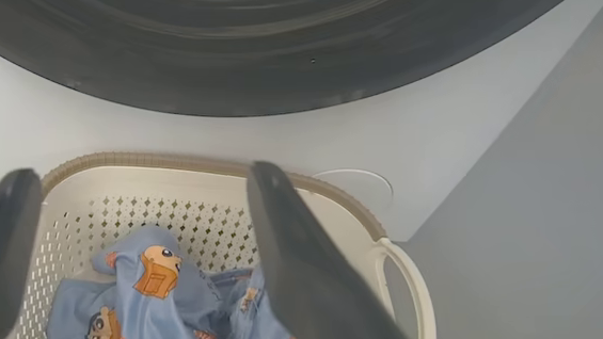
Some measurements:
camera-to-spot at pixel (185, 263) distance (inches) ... 17.1
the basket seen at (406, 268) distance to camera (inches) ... 16.6
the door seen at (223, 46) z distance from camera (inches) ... 12.8
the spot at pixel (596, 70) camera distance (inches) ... 40.4
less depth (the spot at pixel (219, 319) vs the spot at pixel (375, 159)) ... spot at pixel (219, 319)
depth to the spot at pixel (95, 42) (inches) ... 11.9
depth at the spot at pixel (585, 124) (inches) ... 35.6
